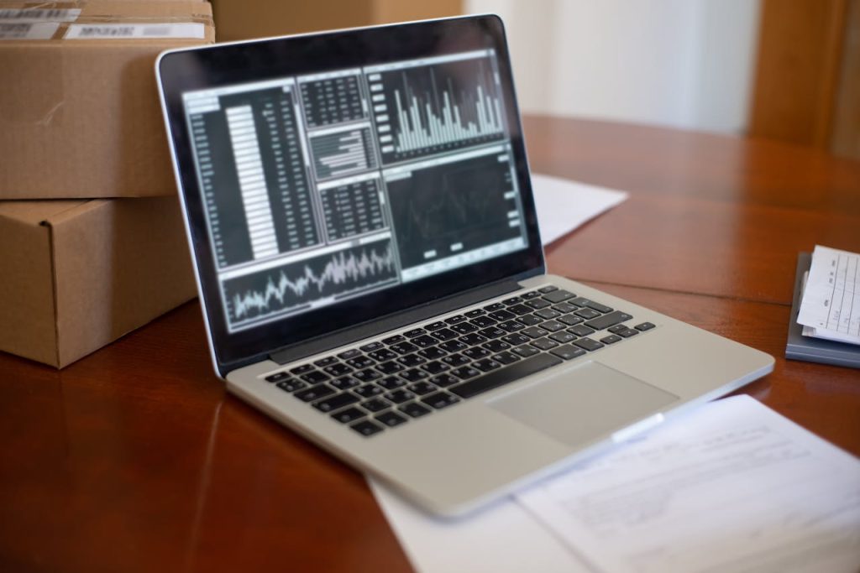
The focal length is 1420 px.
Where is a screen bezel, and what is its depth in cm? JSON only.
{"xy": [321, 60], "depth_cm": 90.1}
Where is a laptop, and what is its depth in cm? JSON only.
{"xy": [409, 264], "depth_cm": 94.2}
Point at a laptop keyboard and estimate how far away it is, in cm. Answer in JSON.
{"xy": [454, 358], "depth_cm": 87.0}
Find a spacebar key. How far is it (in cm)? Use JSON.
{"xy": [505, 375], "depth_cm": 85.3}
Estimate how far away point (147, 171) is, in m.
0.894
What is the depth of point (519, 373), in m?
0.857
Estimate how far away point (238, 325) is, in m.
0.858
